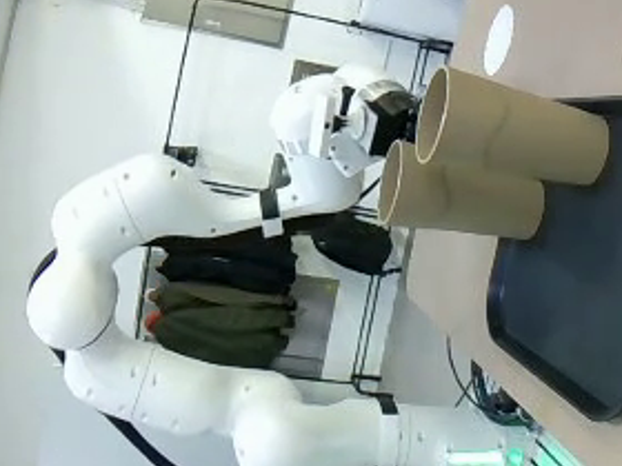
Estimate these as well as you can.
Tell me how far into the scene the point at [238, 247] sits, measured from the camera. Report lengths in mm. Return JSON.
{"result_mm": 4192}
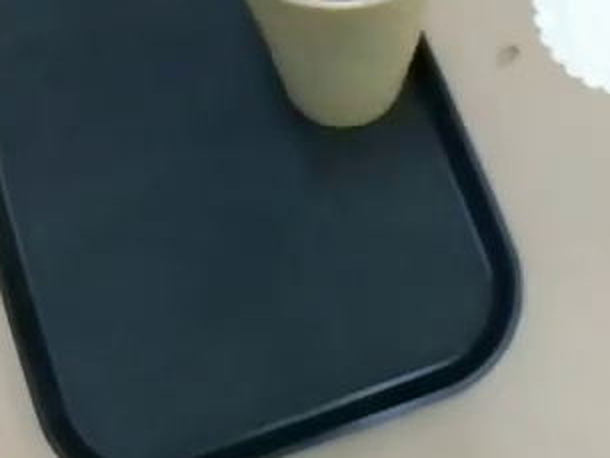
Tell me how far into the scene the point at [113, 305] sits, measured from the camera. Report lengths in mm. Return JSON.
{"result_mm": 379}
